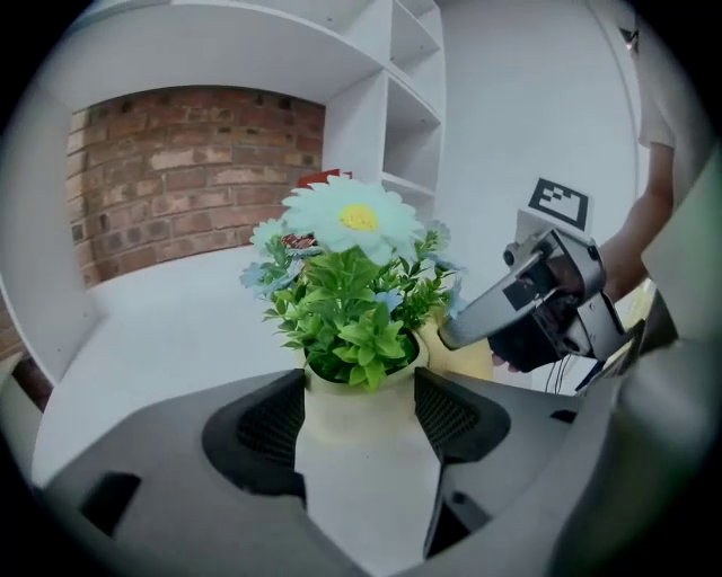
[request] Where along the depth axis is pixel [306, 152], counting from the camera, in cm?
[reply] 45.9 cm
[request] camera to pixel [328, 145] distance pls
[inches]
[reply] 15.6 in
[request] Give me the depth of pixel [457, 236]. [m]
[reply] 0.488 m
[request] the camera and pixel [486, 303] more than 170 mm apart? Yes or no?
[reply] no
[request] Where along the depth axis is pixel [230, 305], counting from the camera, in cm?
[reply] 28.7 cm
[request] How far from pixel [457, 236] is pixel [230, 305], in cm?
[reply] 63.0 cm
